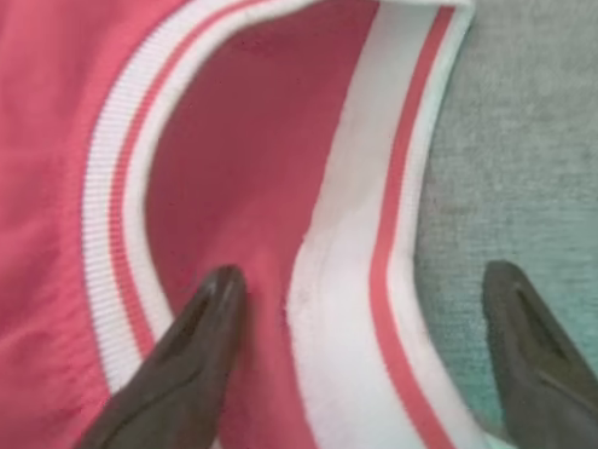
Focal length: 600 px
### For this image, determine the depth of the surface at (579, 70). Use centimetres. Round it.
12 centimetres

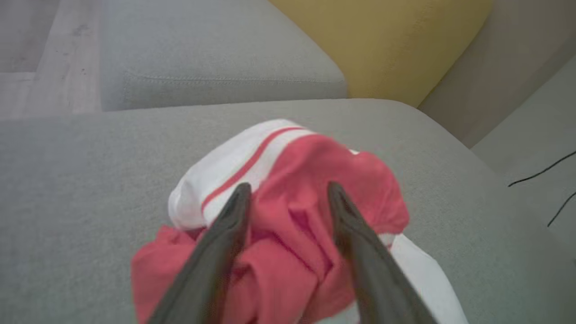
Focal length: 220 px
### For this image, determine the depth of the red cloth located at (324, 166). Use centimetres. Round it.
10 centimetres

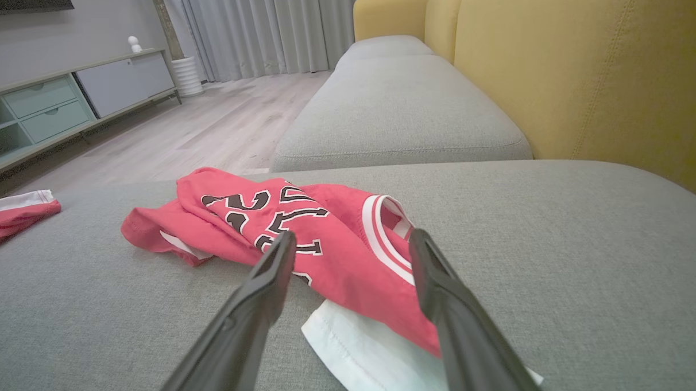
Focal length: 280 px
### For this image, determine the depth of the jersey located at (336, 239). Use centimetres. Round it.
20 centimetres

